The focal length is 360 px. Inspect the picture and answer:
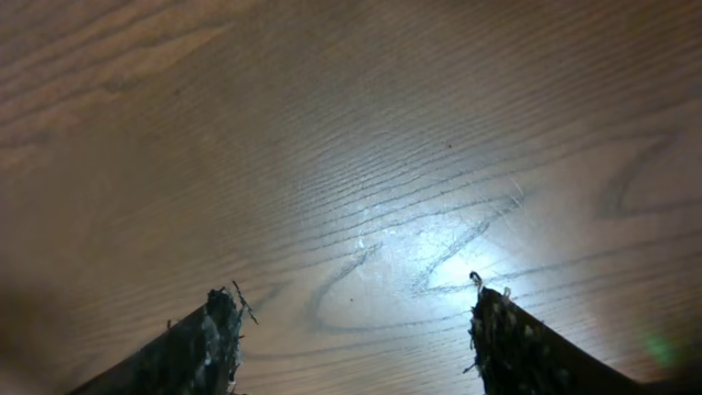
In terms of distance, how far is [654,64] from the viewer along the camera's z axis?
0.202 metres

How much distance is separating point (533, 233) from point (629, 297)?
87mm

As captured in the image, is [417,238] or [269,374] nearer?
[417,238]

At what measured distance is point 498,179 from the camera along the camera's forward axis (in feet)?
0.776

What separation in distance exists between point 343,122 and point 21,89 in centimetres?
23.9

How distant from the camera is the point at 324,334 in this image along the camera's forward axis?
300mm

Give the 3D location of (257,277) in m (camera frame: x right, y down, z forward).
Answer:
(-0.074, 0.066, 0.289)

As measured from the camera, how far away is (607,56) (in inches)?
8.02

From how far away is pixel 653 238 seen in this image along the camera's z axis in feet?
0.775

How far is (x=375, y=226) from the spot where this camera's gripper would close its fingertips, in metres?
0.167

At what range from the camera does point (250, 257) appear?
0.283 m

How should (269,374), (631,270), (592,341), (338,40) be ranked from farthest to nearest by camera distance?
(269,374), (592,341), (631,270), (338,40)

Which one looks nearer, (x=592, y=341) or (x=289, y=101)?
(x=289, y=101)

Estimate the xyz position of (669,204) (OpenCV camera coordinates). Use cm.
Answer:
(20.8, 0.6, 22.7)

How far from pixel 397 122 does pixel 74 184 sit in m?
0.259

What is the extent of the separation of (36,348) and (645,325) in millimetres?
541

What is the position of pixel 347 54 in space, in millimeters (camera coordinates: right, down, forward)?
(0, -88, 222)

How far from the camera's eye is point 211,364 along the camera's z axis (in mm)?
83

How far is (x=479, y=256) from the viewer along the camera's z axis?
10.14 inches

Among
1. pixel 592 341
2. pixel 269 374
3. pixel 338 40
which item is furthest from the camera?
pixel 269 374

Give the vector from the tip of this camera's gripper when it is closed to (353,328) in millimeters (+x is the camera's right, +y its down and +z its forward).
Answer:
(5, 75, 200)

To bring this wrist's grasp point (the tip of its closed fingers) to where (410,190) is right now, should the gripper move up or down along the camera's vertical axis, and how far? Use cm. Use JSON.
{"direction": "up", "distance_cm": 3.9}

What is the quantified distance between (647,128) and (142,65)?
32.7 centimetres

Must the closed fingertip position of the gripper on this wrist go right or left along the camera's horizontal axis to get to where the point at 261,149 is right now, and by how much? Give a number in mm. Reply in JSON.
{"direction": "left", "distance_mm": 60}

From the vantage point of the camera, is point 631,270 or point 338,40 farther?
point 631,270

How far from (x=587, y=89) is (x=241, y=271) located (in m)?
0.273

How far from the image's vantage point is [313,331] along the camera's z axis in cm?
30.1
